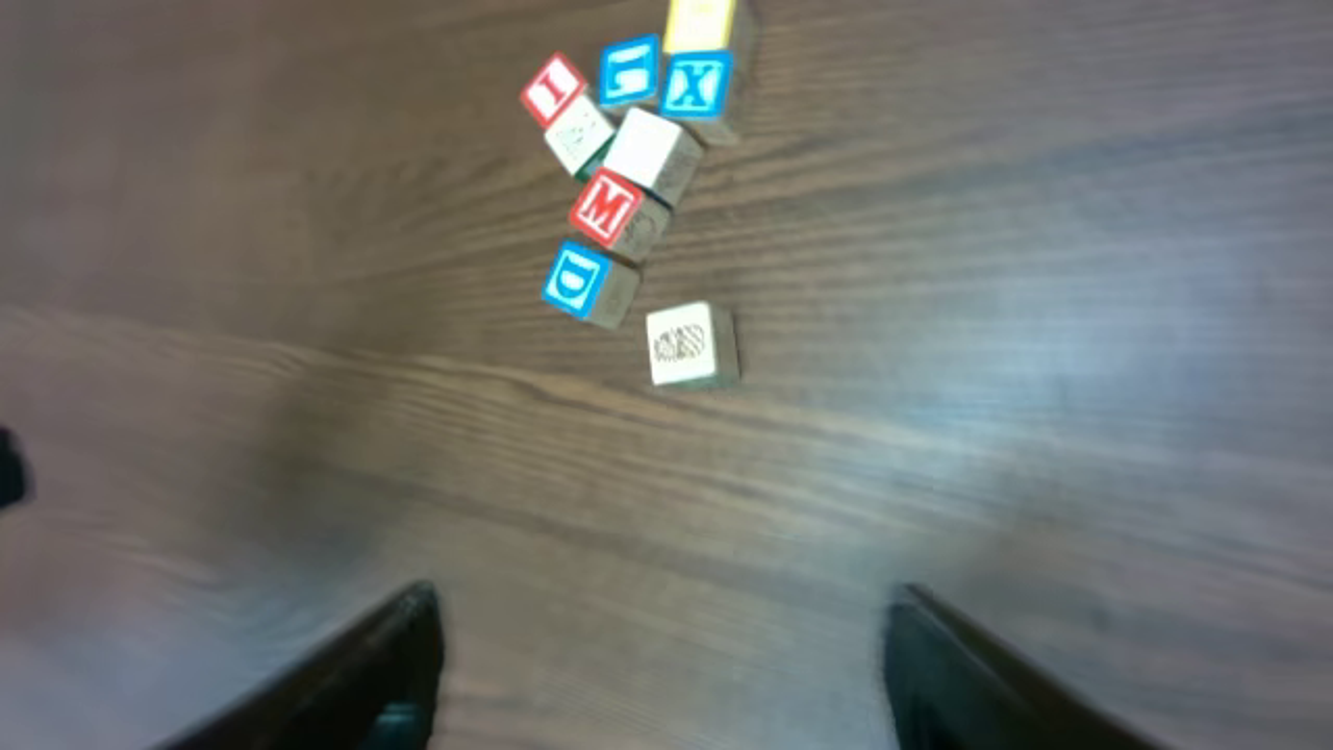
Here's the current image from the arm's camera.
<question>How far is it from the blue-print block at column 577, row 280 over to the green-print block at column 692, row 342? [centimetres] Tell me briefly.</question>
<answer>About 6.7 cm apart.</answer>
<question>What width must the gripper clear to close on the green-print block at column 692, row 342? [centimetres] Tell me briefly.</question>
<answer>3.9 cm, roughly.</answer>
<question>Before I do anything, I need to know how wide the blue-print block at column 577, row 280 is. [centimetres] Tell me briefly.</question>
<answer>It's about 4.2 cm across.</answer>
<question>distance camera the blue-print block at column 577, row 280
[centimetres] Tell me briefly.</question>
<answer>Close to 31.4 cm.</answer>
